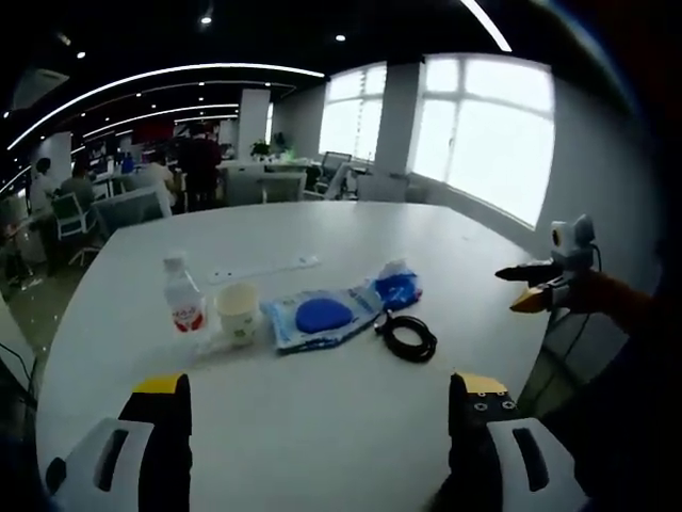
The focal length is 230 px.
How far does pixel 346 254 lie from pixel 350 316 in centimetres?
25.5

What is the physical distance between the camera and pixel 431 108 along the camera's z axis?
6.460 feet

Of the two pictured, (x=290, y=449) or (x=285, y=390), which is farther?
(x=285, y=390)

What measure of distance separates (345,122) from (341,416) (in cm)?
408.0

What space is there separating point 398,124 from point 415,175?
0.712m

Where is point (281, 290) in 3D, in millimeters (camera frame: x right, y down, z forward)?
(-107, 45, 475)

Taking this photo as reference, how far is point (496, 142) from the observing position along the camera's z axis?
1.448m

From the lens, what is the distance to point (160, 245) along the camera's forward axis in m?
0.603

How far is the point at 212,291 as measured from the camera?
17.71 inches

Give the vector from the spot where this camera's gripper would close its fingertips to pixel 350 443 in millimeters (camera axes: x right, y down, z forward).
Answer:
(26, 172, 103)

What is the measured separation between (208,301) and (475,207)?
224.5 centimetres

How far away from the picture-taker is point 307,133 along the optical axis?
4216 mm

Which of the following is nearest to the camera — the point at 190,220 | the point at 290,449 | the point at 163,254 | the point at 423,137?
the point at 290,449

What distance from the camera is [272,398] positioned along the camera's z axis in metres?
0.274

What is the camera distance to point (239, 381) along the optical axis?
0.946 ft

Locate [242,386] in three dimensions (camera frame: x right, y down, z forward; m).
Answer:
(-0.131, 0.172, 0.282)

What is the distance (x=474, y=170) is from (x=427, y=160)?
25.13 inches

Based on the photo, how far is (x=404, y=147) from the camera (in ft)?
7.627

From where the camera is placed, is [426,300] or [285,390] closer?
[285,390]

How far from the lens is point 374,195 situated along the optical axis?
1.686 metres

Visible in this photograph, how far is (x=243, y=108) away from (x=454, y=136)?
14.939 ft

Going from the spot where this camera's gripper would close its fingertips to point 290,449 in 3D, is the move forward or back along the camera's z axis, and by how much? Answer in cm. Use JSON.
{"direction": "forward", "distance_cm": 8.9}

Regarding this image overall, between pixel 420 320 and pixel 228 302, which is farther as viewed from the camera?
pixel 420 320

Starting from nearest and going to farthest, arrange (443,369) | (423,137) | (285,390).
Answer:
(285,390), (443,369), (423,137)

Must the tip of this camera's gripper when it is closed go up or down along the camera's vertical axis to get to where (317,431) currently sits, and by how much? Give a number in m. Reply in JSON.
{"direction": "down", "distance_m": 0.160}

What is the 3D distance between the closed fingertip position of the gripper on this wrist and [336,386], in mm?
214

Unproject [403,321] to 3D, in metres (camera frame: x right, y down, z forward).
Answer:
(0.136, 0.099, 0.407)
